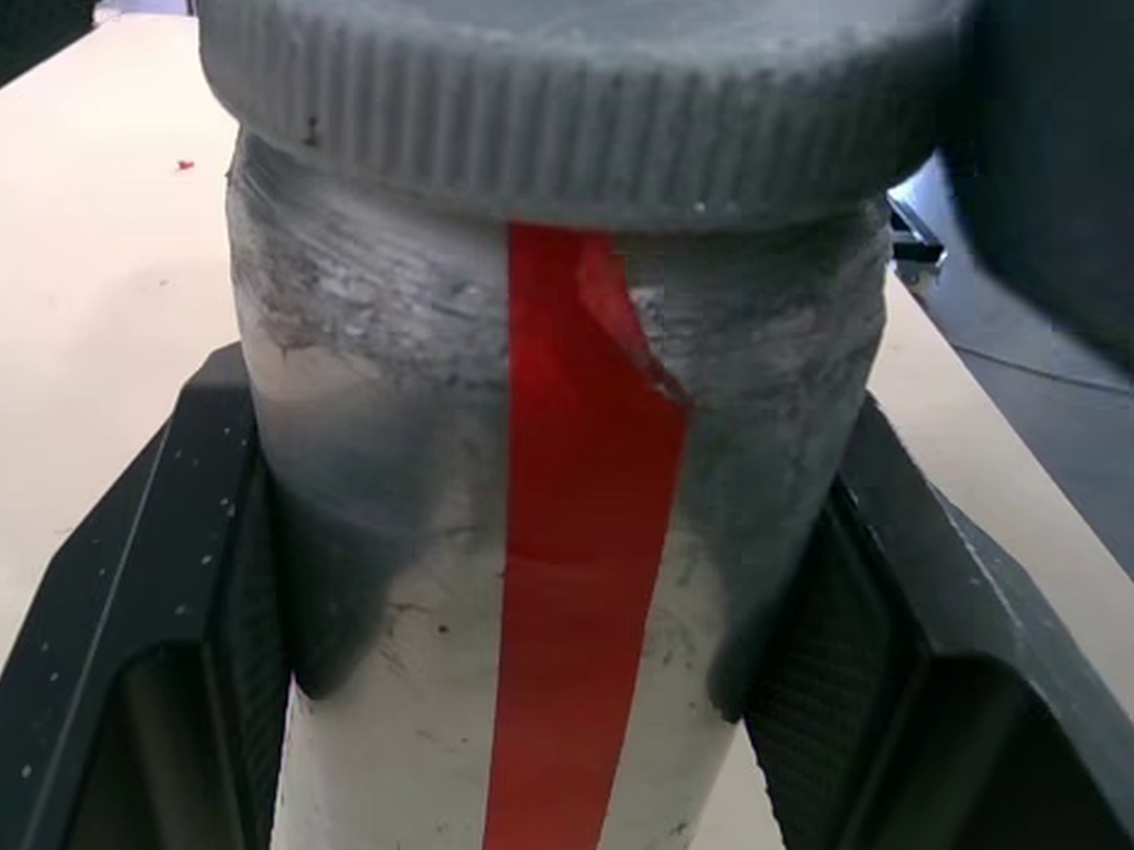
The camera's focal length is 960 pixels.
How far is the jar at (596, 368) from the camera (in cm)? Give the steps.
Real span ≈ 4.1 cm
Opposite edges: (248, 368), (868, 368)
Apparent span = 868 − 248 = 620 px
Distance = focal length × real span / apparent span = 960 × 4.1 / 620 = 6.3 cm
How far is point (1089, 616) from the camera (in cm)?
25.2
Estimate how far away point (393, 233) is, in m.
0.054
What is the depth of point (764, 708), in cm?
7.5
